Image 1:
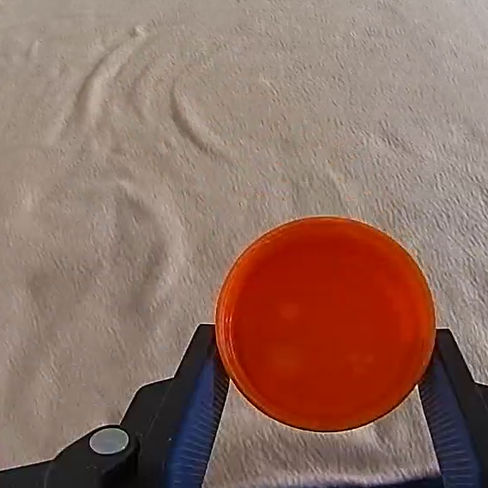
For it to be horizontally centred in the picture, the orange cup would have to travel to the left.
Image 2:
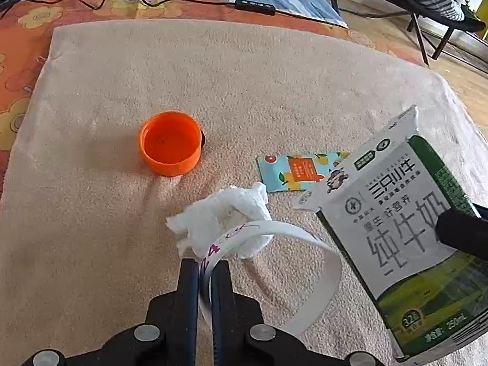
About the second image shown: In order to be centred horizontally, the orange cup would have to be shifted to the right.
